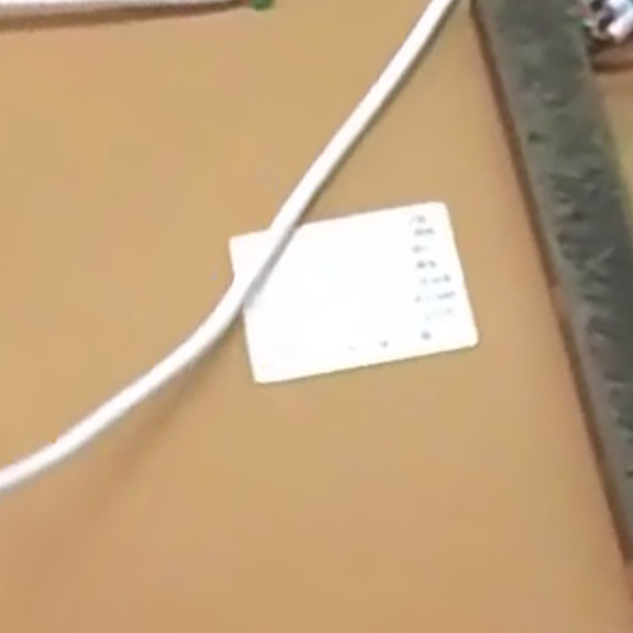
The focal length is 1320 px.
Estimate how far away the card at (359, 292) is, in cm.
40.8
